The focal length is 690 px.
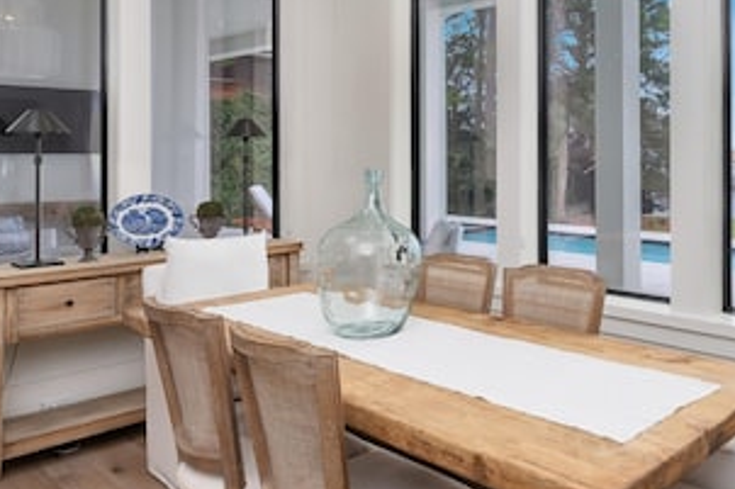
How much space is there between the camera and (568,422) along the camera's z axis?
1532 millimetres

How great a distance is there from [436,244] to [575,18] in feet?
5.27

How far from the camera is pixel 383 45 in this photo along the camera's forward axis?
14.3 ft

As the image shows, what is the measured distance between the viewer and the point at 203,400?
6.69 feet

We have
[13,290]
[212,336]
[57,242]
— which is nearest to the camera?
[212,336]

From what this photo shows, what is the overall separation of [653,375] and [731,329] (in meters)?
1.07

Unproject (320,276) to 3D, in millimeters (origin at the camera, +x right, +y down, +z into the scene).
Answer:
(-132, 91, 2318)

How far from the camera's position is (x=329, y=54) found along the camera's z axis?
14.7 ft

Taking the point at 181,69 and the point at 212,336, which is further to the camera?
the point at 181,69

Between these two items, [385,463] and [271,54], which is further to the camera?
[271,54]

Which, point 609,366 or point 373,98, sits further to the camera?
point 373,98

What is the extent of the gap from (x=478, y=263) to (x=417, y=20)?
6.81 feet

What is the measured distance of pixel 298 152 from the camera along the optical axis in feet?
14.5

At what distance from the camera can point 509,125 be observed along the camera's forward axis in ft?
11.5

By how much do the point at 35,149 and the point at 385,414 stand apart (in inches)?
109

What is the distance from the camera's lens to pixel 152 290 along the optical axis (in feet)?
10.4

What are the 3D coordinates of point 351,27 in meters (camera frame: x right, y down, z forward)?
(-0.09, -1.42, 4.49)

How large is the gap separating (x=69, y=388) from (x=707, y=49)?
11.2 feet

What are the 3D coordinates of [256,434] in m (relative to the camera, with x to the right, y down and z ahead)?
(-0.24, 0.44, 1.82)

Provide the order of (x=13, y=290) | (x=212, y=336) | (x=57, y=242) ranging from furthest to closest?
1. (x=57, y=242)
2. (x=13, y=290)
3. (x=212, y=336)

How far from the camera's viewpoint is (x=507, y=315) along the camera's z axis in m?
2.57

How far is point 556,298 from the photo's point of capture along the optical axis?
2442 millimetres

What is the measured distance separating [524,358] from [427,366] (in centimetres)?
28
